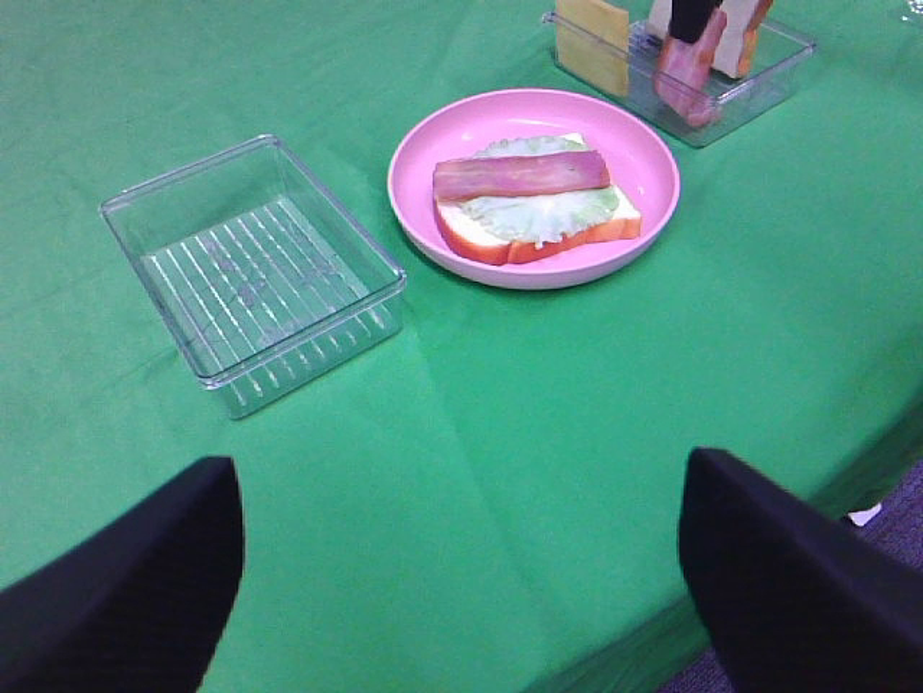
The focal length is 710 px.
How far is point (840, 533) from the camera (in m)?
0.091
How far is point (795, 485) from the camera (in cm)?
38.6
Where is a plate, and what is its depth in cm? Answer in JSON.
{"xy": [469, 123], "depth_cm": 57.6}
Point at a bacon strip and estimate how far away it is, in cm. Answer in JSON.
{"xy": [545, 173], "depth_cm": 51.4}
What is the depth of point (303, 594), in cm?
35.5
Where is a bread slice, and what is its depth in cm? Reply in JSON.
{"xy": [466, 234], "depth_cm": 48.8}
